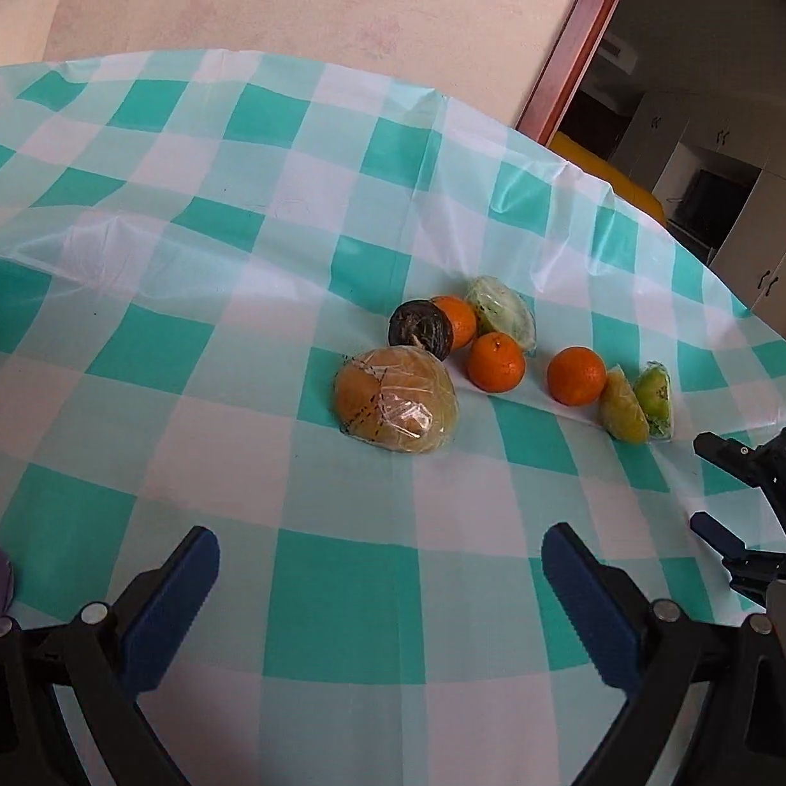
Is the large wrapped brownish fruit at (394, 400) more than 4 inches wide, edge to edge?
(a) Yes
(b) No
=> b
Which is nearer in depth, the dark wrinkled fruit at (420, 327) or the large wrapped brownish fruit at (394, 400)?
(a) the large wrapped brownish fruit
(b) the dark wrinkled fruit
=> a
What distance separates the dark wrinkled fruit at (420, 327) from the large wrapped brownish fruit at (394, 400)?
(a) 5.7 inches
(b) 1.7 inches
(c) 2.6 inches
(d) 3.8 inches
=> c
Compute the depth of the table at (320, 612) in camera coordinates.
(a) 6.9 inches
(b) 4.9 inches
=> b
